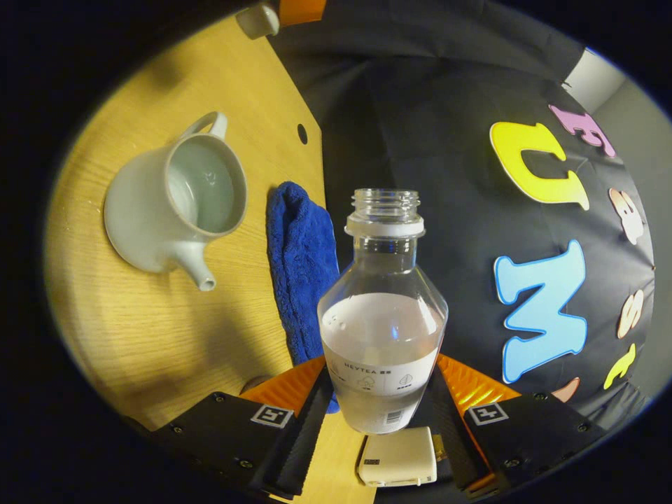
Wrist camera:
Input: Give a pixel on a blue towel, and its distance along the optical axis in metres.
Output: (299, 267), 0.280 m
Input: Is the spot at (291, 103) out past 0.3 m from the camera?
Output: yes
